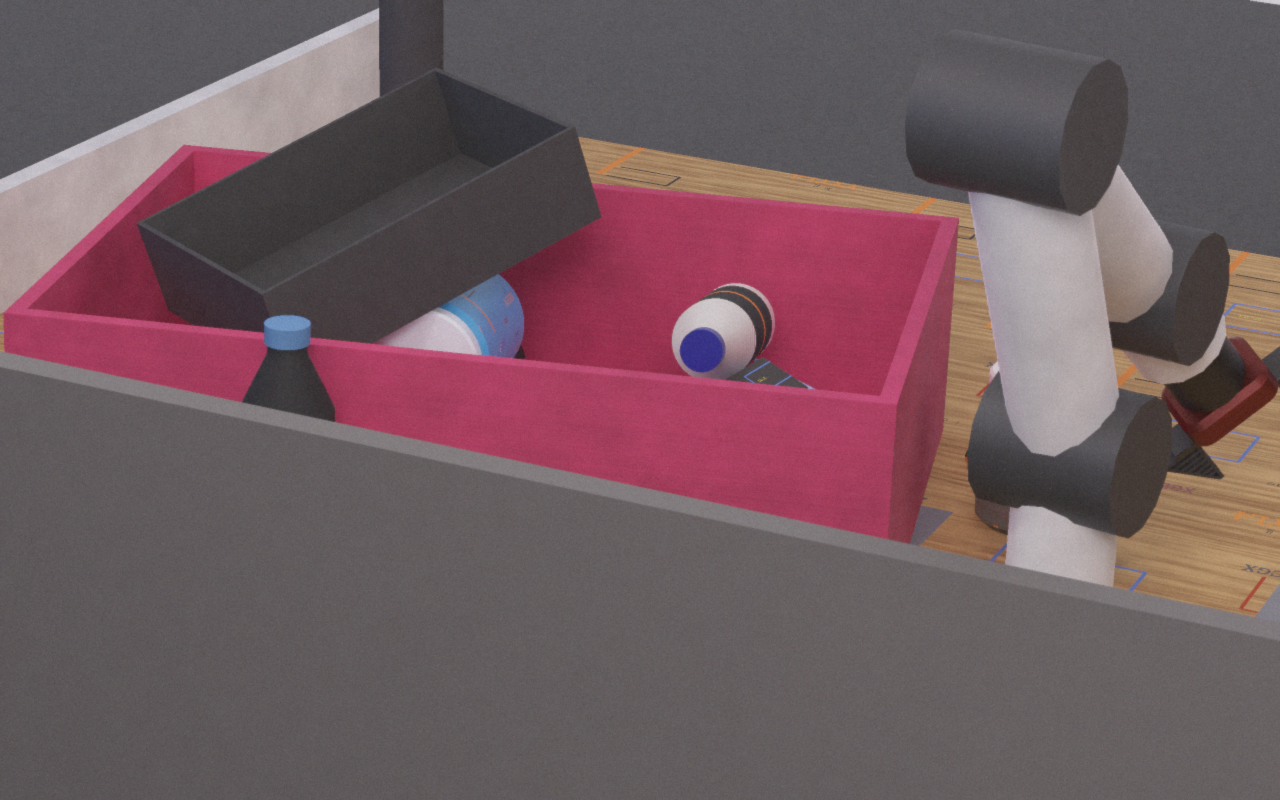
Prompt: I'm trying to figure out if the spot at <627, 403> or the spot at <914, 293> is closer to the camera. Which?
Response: the spot at <627, 403>

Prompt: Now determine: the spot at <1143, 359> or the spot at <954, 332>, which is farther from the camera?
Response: the spot at <954, 332>

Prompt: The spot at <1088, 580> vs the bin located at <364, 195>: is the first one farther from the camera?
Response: no

